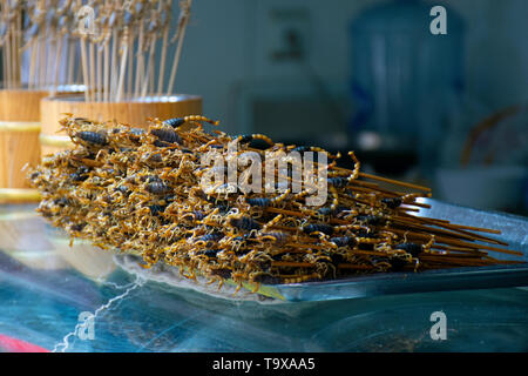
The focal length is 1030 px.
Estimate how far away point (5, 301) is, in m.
0.617
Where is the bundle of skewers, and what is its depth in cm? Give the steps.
Pixel: (241, 221)
Edges: (29, 175), (519, 253)
Apparent span = sqrt((519 - 29)**2 + (253 - 175)**2) = 496 px
Real span ~ 29.1 cm
Distance = focal length * real span / apparent span = 1030 * 29.1 / 496 = 60.4 cm
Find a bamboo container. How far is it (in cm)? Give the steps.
Pixel: (109, 113)
Edges: (41, 123), (201, 101)
Apparent span = sqrt((201 - 41)**2 + (123 - 101)**2) = 162 px
Real span ~ 12.0 cm
Distance = focal length * real span / apparent span = 1030 * 12.0 / 162 = 76.3 cm
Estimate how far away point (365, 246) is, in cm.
59.0
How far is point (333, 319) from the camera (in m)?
0.573
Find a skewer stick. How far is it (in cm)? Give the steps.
Pixel: (176, 60)
Edges: (168, 94), (185, 20)
Apparent span = sqrt((185 - 168)**2 + (94 - 20)**2) = 76 px
Real span ~ 6.2 cm
Distance = focal length * real span / apparent span = 1030 * 6.2 / 76 = 84.0 cm
